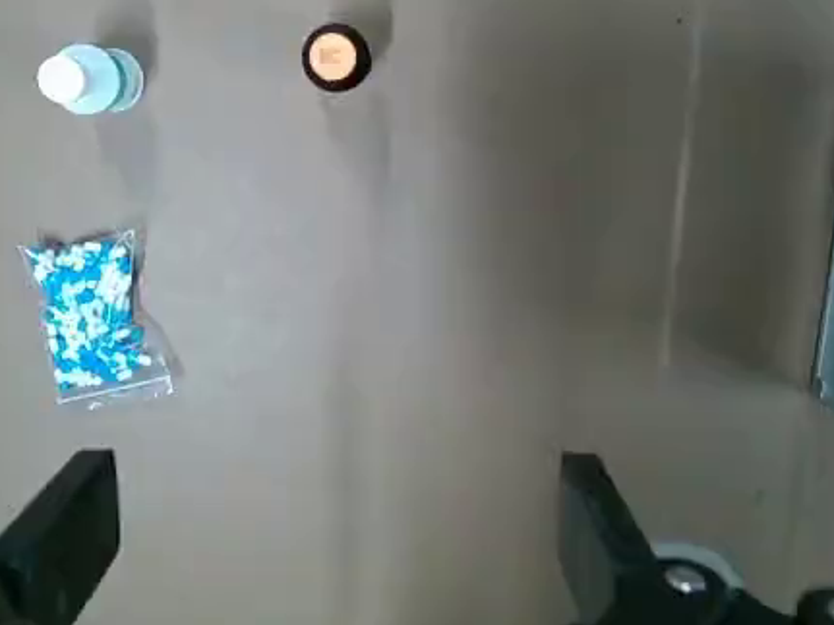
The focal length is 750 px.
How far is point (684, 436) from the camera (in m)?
0.609
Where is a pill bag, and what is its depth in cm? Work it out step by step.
Position in the image: (105, 357)
Edges: (78, 243), (118, 399)
Apparent size = √((118 − 78)² + (399 − 243)²) = 161 px
True size ≈ 12.9 cm
Distance = focal length × true size / apparent size = 750 × 12.9 / 161 = 60.1 cm
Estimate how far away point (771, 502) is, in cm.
61.9
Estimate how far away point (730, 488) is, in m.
0.617
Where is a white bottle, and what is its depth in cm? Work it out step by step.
Position in the image: (89, 80)
Edges: (89, 45), (89, 113)
Apparent size = 113 − 45 = 68 px
True size ≈ 4.4 cm
Distance = focal length × true size / apparent size = 750 × 4.4 / 68 = 48.5 cm
